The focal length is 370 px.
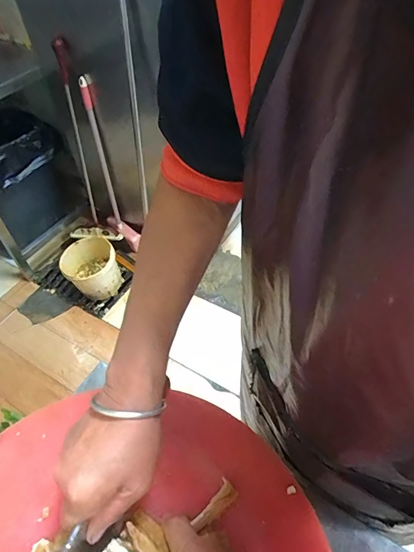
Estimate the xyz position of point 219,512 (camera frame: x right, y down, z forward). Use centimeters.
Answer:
(1.2, 22.3, 34.6)

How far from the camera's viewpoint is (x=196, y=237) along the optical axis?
0.334 m

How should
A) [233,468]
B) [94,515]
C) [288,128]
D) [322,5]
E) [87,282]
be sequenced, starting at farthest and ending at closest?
[87,282] > [233,468] > [94,515] > [288,128] > [322,5]

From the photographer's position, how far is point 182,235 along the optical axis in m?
0.330

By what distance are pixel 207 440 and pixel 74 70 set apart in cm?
146.3

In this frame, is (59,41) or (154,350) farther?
(59,41)

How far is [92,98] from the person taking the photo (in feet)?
4.528

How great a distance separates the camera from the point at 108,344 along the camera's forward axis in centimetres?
149.5

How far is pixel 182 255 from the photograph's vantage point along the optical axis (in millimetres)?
327

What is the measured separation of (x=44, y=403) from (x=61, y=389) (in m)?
0.073

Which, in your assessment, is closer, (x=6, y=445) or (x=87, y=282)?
(x=6, y=445)

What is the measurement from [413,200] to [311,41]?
82 mm

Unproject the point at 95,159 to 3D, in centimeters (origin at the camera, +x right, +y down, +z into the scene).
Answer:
(-49.6, -52.0, 163.6)

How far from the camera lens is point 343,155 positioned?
160 mm

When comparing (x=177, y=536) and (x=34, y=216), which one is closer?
(x=177, y=536)

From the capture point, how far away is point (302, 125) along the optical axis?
0.579ft

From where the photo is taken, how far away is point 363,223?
0.162m

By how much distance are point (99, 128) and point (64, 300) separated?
77.9 cm

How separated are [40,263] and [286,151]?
1828 millimetres

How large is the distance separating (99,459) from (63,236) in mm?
1700

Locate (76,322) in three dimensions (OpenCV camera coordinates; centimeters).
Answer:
(-56.5, 20.0, 159.7)

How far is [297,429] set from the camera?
0.999 feet

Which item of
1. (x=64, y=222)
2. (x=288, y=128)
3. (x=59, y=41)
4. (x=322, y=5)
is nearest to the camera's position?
(x=322, y=5)
